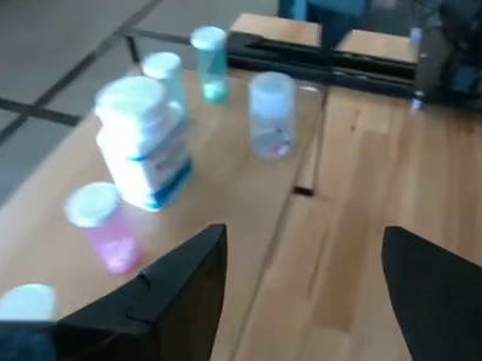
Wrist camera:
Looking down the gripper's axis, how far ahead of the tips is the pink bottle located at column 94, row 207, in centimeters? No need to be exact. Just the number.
9
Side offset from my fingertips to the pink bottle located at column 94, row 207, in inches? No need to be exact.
left by 4
